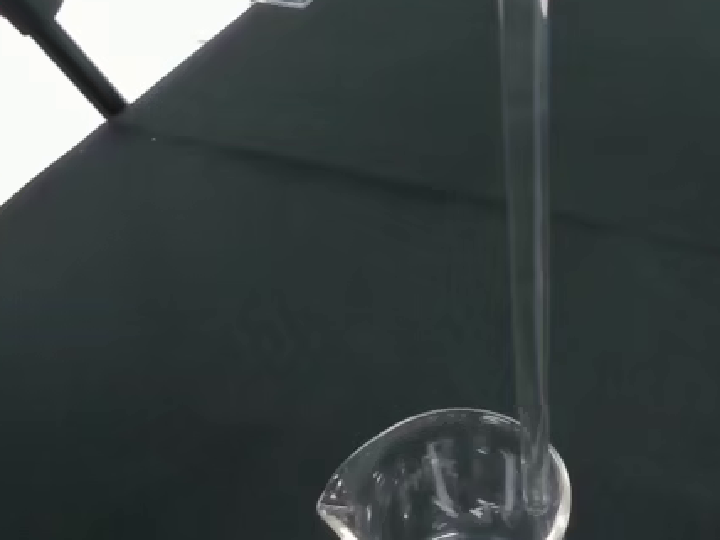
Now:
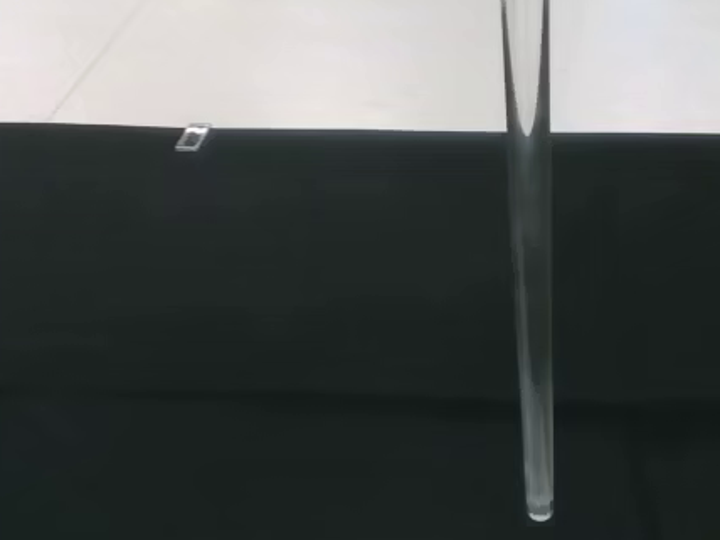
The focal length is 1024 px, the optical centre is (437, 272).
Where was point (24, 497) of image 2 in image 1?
[621, 348]
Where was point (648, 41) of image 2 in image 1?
out of view
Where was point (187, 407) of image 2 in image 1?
out of view
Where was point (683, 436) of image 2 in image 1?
out of view
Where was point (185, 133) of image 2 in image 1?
out of view
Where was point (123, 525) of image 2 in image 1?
out of view
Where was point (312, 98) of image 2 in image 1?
out of view
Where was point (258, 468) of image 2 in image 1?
out of view
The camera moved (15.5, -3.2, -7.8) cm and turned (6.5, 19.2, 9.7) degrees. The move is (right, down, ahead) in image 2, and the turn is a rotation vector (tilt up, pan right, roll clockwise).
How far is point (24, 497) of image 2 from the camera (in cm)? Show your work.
Match in image 1: (621, 348)
Lens distortion: small
Corrected for the turn = (621, 348) rotated by (-6.5, -19.2, -9.7) degrees = (296, 463)
Parallax in x = 296 - 24 = 272 px
Pixels from centre = 296 - 437 = -141 px
Depth = (focal length * move right - pixels from centre * move ahead) / parallax = (1024 * 15.5 - (-141) * (-7.8)) / 272 = (15872 - 1099.8) / 272 = 14772.2 / 272 = 54.3 cm
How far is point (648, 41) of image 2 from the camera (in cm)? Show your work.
Match in image 1: out of view, so can't triangulate
Depth by eye ≈ 298.0 cm
